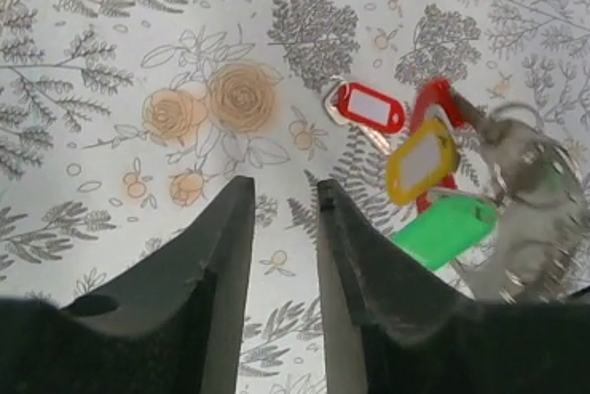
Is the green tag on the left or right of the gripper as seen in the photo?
Right.
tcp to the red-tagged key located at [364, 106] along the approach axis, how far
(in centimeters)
15.9 centimeters.
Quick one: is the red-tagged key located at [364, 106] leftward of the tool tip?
Nope.
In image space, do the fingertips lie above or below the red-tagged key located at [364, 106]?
Below.
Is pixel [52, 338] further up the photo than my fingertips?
Nope.
